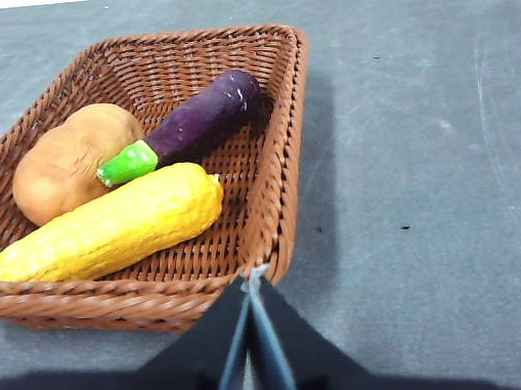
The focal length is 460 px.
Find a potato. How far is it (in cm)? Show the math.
Location: (55, 180)
Edge pixels: (17, 205), (135, 120)
Span in the image = √((135 − 17)² + (205 − 120)²) = 145 px
Physical span ≈ 8.6 cm
Depth = focal length × physical span ÷ span in the image = 460 × 8.6 ÷ 145 = 27.3 cm
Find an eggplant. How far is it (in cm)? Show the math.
Location: (203, 122)
Edge pixels: (167, 114), (198, 156)
Span in the image = √((198 − 167)² + (156 − 114)²) = 52 px
Physical span ≈ 3.3 cm
Depth = focal length × physical span ÷ span in the image = 460 × 3.3 ÷ 52 = 29.2 cm
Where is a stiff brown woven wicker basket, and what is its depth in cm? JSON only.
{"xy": [141, 73], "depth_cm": 41.0}
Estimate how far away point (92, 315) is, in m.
0.19
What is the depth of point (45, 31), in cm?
64.1
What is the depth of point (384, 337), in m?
0.23
